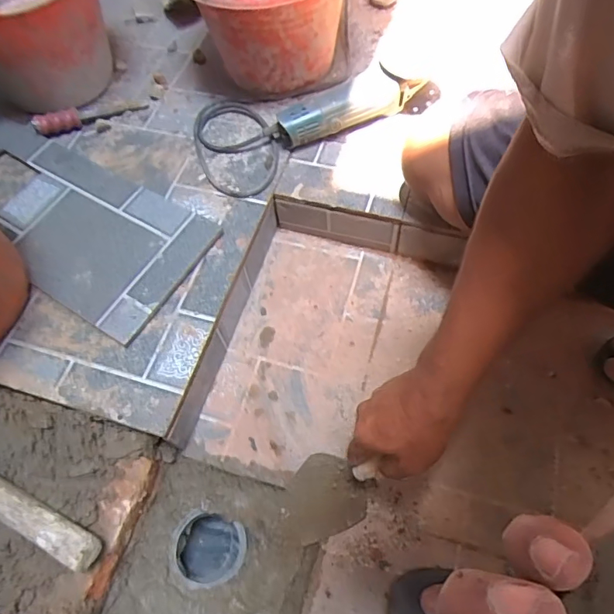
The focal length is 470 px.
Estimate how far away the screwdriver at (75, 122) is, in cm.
78.3
